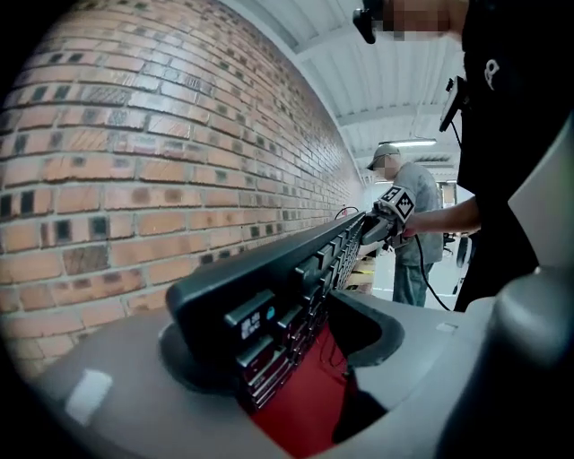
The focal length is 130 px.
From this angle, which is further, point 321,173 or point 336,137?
point 336,137

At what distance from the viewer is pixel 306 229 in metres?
0.864

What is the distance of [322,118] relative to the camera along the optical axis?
119.6 centimetres

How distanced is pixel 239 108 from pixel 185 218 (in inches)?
17.86

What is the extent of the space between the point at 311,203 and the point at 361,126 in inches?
109.03

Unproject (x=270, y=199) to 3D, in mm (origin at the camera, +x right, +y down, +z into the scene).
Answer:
(-68, -116, 571)

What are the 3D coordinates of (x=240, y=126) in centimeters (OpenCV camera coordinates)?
(-16.7, -36.9, 42.0)

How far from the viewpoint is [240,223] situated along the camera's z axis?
17.61 inches

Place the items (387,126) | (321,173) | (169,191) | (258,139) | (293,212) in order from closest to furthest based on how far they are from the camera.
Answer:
(169,191)
(258,139)
(293,212)
(321,173)
(387,126)

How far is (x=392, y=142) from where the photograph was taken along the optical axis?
7.182ft

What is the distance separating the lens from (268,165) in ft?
1.812

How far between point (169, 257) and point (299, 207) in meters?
0.650

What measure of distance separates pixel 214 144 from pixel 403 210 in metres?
0.564

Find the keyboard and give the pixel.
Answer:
[300,268]

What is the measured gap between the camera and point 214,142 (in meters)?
0.349

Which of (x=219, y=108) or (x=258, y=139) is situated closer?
(x=219, y=108)

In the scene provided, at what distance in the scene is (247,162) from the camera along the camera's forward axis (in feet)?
1.513

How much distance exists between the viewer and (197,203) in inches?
12.82
